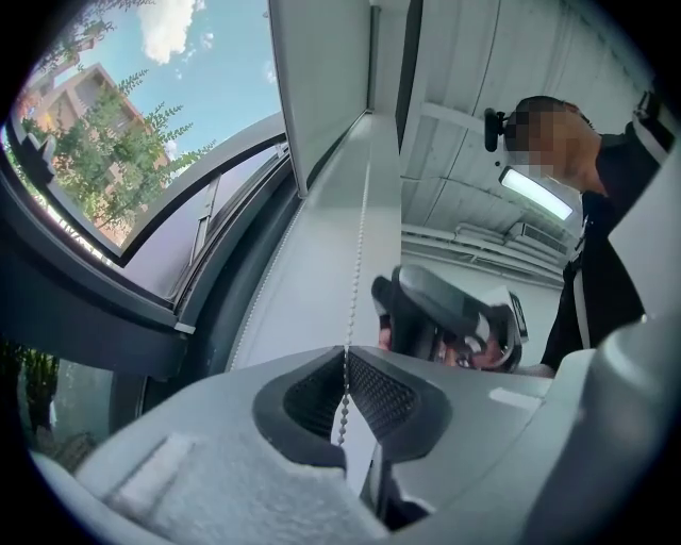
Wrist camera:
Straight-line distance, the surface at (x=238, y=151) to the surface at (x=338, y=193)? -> 327 millimetres
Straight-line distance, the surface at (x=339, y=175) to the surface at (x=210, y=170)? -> 353 millimetres
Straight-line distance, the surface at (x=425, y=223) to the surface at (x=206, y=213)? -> 2189 millimetres
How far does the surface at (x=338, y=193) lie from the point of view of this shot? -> 356 millimetres
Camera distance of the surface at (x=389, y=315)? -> 144 millimetres
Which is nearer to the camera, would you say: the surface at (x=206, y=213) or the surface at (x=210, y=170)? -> the surface at (x=206, y=213)
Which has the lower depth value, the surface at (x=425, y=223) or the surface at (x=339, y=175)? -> the surface at (x=339, y=175)
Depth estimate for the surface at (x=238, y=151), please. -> 352 millimetres
